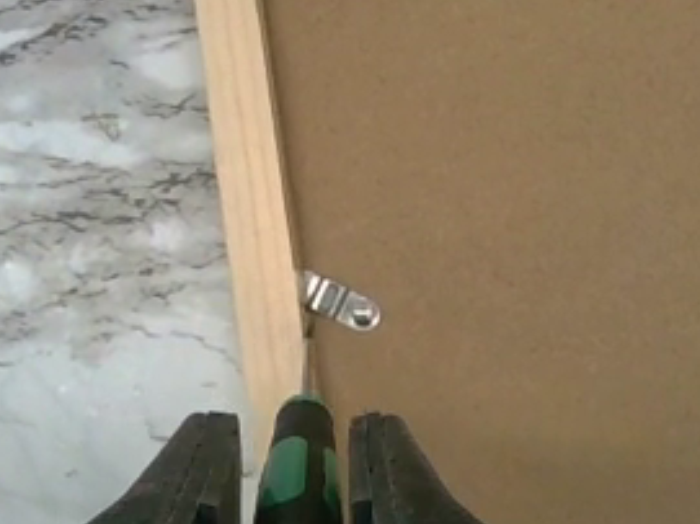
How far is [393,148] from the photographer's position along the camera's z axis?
9.41 inches

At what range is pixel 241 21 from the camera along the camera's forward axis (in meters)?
0.236

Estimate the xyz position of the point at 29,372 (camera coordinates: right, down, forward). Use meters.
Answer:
(-0.080, 0.028, 0.252)

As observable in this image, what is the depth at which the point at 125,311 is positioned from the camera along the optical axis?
25.2 centimetres

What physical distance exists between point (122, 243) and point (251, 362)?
5.0cm

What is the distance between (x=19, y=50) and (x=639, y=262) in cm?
16.2

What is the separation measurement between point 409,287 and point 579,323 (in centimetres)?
4.0

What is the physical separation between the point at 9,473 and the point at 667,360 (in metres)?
0.162

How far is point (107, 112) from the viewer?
0.257 metres

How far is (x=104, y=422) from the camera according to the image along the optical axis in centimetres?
25.0

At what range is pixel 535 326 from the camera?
0.233 m

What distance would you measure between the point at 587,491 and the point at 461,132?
3.44 inches

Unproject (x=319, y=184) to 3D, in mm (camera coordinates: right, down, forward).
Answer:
(-7, -18, 239)

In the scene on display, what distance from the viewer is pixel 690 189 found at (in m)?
0.233

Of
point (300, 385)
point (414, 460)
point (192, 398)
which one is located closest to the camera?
point (414, 460)

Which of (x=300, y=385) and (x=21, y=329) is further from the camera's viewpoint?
(x=21, y=329)

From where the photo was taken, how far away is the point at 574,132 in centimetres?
23.6

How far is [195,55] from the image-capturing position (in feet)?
0.841

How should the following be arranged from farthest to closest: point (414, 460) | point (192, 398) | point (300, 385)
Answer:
point (192, 398), point (300, 385), point (414, 460)

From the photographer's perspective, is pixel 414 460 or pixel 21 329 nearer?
pixel 414 460

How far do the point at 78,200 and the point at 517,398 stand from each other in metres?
0.119

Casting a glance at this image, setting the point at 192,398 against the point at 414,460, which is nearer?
the point at 414,460

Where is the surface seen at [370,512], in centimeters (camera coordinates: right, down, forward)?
(0.2, 2.6, 10.2)
